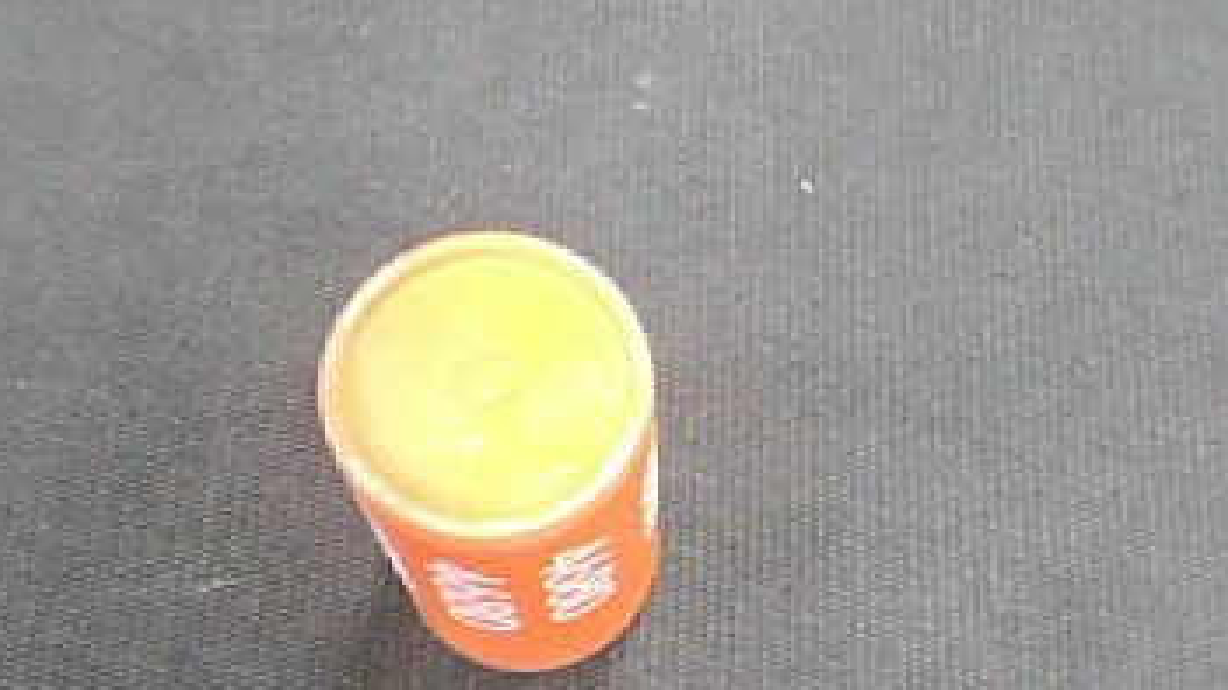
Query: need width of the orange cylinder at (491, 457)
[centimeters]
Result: I'd say 4.4 cm.
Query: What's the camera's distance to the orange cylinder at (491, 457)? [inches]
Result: It's roughly 9.1 in from the lens.
